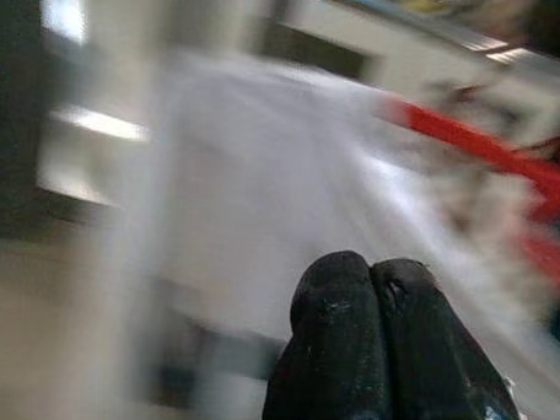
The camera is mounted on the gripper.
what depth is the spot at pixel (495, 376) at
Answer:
From the viewpoint of this photo, the spot at pixel (495, 376) is 6.0 centimeters away.
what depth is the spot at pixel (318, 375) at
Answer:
From the viewpoint of this photo, the spot at pixel (318, 375) is 6.1 centimeters away.
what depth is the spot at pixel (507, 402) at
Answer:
From the viewpoint of this photo, the spot at pixel (507, 402) is 5.8 centimeters away.
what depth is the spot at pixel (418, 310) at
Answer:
From the viewpoint of this photo, the spot at pixel (418, 310) is 6.9 centimeters away.
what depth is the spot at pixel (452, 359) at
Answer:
From the viewpoint of this photo, the spot at pixel (452, 359) is 6.0 centimeters away.
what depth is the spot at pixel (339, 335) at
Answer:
From the viewpoint of this photo, the spot at pixel (339, 335) is 6.6 centimeters away.
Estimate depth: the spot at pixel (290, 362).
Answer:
From where the picture was taken, the spot at pixel (290, 362) is about 6.5 centimeters away.
